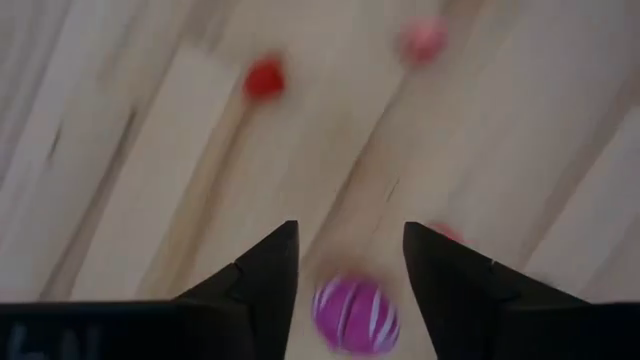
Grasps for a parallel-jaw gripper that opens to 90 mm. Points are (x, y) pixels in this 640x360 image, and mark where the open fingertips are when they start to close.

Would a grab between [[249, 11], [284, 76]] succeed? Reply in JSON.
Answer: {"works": false, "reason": "finger_hits_object"}

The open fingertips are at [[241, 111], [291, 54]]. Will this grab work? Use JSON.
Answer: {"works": true}

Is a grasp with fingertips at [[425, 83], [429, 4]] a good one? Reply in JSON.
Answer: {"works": true}

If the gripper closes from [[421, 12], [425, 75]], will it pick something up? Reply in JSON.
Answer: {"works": true}

